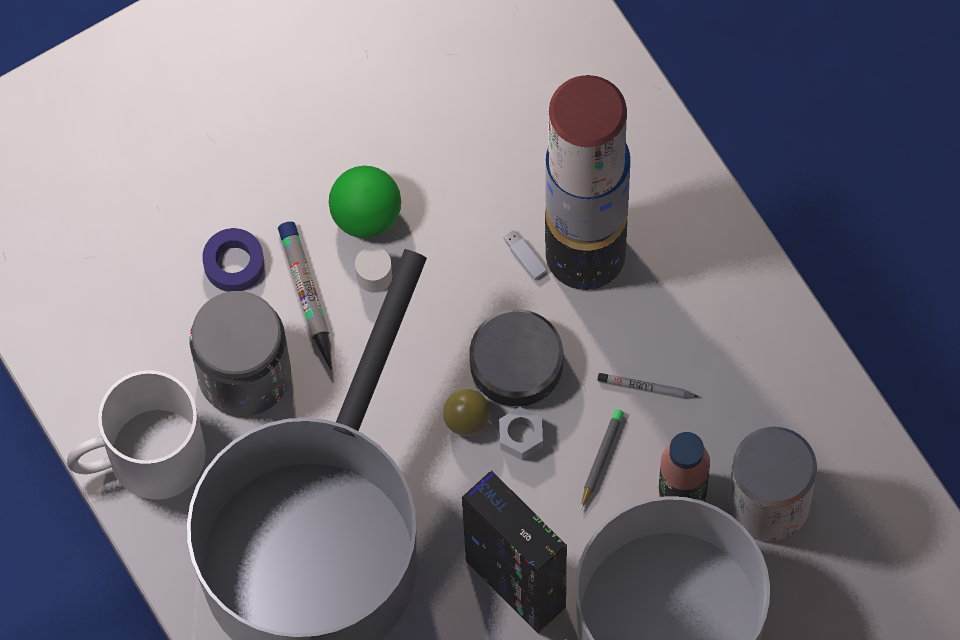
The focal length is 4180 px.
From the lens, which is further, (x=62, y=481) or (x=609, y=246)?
(x=62, y=481)

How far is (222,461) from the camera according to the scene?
3.677 meters

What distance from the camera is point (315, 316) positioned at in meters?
3.811

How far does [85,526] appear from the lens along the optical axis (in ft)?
15.385

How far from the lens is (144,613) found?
4.653 metres

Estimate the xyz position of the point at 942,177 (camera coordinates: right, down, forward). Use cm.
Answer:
(53.3, -16.4, 481.8)

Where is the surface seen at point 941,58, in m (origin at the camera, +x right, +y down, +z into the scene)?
(0.538, -0.305, 4.870)

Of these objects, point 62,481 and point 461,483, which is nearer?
point 461,483

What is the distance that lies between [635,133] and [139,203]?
465 mm

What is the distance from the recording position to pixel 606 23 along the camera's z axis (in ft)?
12.879

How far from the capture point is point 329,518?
12.329 feet

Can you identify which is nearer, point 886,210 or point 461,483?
point 461,483

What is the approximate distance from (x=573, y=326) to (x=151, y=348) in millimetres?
386

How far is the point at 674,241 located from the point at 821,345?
0.167m

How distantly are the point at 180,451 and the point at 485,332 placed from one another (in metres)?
0.307

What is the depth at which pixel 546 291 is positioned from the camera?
3.834 meters

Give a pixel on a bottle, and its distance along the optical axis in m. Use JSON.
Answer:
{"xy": [684, 468], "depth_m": 3.651}

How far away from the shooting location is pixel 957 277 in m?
4.776

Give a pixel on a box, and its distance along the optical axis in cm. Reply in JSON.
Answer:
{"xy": [514, 551], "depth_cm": 355.5}
